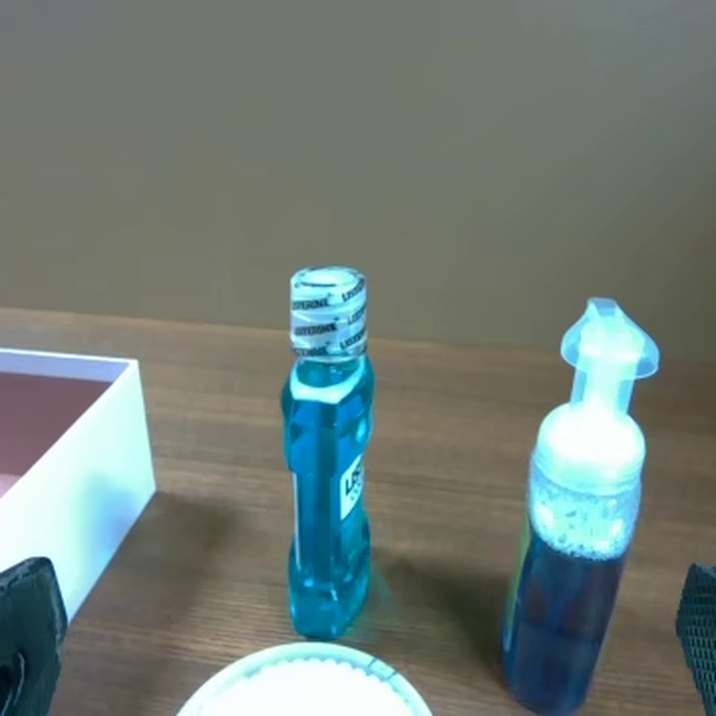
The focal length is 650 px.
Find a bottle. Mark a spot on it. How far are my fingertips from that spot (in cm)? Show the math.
Where the fingertips would meet: pixel (386, 593), depth ≈ 9.5 cm
Bottle: pixel (589, 444), depth ≈ 24.6 cm
Ahead = object depth - fingertip depth = 24.6 - 9.5 = 15.1 cm
Right of the fingertips ≈ 7.7 cm
Down from the fingertips ≈ -0.1 cm
Distance = √(ahead² + right² + down²) = √(15.1² + 7.7² + (-0.1)²) = 17.0 cm
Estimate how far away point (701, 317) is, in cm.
60.0
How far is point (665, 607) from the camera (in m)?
0.34
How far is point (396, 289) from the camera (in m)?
0.62
